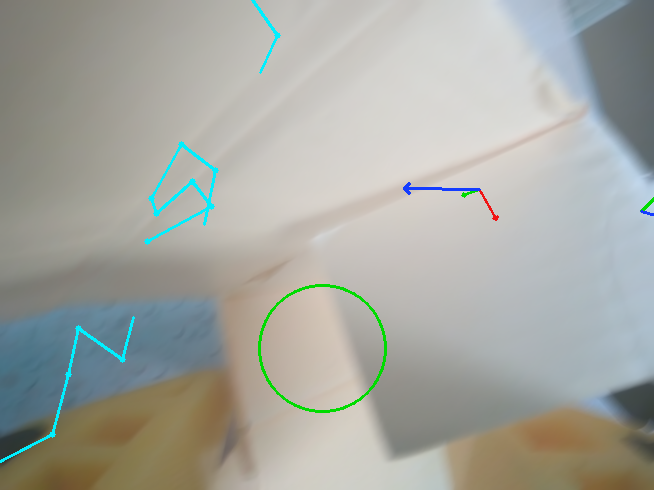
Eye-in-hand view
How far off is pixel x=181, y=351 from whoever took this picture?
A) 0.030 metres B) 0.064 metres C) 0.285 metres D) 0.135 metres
D

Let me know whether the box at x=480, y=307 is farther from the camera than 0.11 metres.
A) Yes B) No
B

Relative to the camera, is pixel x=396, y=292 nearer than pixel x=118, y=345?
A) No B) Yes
B

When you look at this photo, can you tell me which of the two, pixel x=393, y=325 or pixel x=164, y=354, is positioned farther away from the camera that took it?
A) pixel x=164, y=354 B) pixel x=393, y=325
A

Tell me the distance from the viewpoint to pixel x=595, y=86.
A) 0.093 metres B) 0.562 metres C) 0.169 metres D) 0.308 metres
B

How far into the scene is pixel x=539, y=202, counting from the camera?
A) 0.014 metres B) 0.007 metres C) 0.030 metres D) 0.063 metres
D

